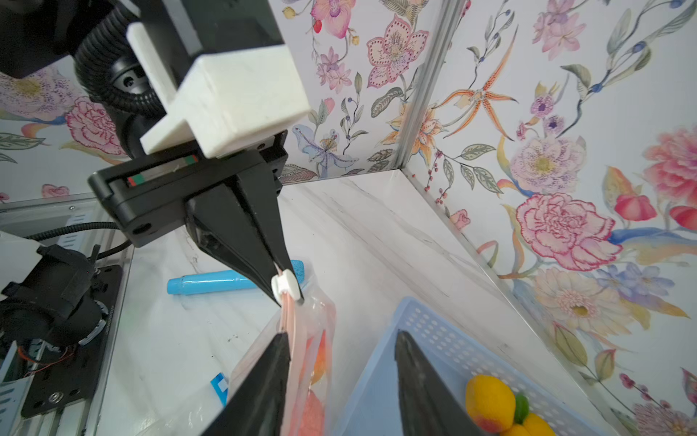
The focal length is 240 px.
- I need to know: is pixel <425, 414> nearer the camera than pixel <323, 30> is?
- Yes
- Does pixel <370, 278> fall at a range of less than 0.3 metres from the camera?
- No
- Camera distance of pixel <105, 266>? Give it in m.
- 0.445 metres
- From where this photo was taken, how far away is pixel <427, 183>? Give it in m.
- 0.743 metres
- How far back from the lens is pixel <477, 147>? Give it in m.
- 0.579 metres
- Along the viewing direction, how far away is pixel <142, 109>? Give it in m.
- 0.127 metres
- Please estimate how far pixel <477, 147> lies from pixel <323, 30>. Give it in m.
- 0.431 metres
